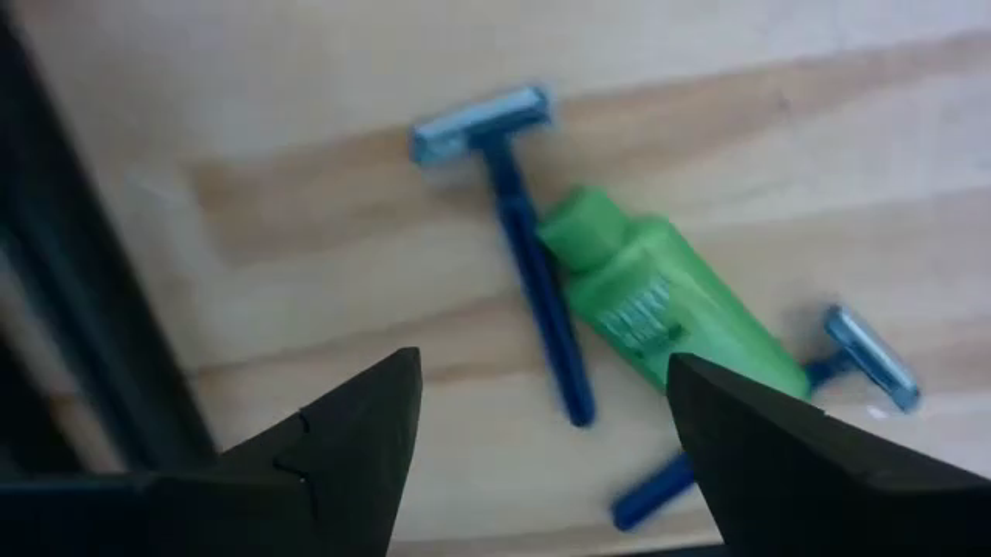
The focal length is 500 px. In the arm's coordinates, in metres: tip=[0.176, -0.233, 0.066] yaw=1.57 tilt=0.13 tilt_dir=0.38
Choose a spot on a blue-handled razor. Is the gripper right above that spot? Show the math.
Blue-handled razor: at (519, 246)
Going straight down, the gripper lands at: (522, 258)
Error right in the image ≈ -0.001 m
Error up in the image ≈ 0.004 m
Image right, in the arm's axes = (cos(yaw), sin(yaw)) = (cos(1.57), sin(1.57)) = (0.001, 1.000)
Image up, in the arm's axes = (-sin(yaw), cos(yaw)) = (-1.000, 0.001)
Move = error right × image right + error up × image up = -0.001 × (0.001, 1.000) + 0.004 × (-1.000, 0.001) = (-0.004, -0.001) m
New position = tip + move = (0.176, -0.233) + (-0.004, -0.001) = (0.172, -0.234) m
Distance to move = √((-0.004)² + (-0.001)²) = 0.004 m
Lined up (within 0.02 m)? 0.004 < 0.02, so yes
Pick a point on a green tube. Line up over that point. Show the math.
Green tube: at (658, 310)
Going straight down, the gripper lands at: (522, 258)
Error right in the image ≈ 0.040 m
Error up in the image ≈ -0.011 m
Image right, in the arm's axes = (cos(yaw), sin(yaw)) = (cos(1.57), sin(1.57)) = (0.001, 1.000)
Image up, in the arm's axes = (-sin(yaw), cos(yaw)) = (-1.000, 0.001)
Move = error right × image right + error up × image up = 0.040 × (0.001, 1.000) + (-0.011) × (-1.000, 0.001) = (0.011, 0.040) m
New position = tip + move = (0.176, -0.233) + (0.011, 0.040) = (0.187, -0.193) m
Distance to move = √(0.011² + 0.040²) = 0.041 m
Lined up before moving (within 0.02 m)? 0.041 ≥ 0.02, so no
